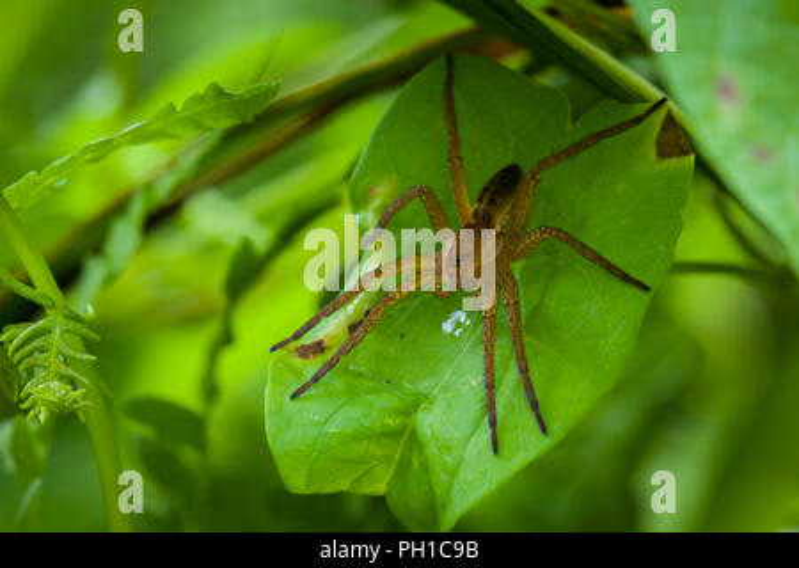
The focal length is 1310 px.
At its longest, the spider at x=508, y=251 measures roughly 6cm.
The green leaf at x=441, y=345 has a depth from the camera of 17cm.
